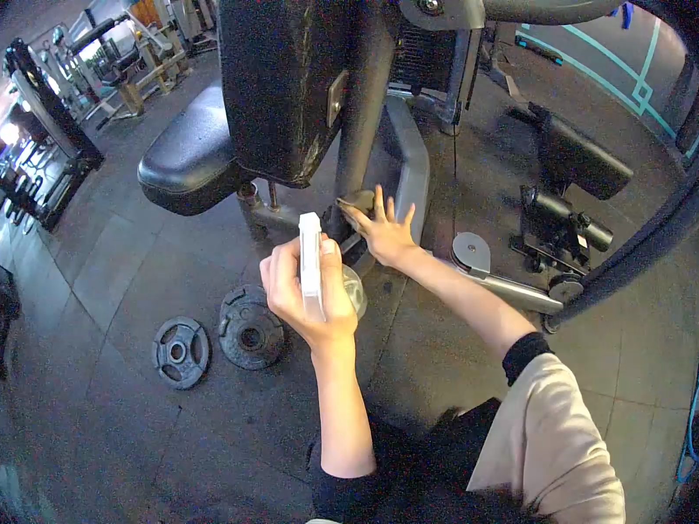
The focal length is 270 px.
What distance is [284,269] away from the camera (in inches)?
8.81

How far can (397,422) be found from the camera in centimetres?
64.8

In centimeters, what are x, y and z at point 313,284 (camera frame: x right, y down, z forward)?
(-2.8, 1.7, 20.9)

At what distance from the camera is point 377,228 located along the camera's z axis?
454 millimetres

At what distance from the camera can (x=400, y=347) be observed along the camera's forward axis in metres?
0.714

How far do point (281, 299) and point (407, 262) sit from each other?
23.9cm

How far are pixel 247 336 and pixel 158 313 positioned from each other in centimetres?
40.5

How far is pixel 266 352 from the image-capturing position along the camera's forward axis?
64.6 centimetres

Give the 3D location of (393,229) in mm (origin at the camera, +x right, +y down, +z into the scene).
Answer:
(73, -54, 448)

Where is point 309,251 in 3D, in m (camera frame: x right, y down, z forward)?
(-0.033, -0.008, 0.217)

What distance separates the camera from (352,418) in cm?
24.1

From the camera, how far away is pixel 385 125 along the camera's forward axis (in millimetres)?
982

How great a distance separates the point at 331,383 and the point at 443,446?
2.040 ft

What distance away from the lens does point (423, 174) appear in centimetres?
86.6

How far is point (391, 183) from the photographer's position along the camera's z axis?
889mm
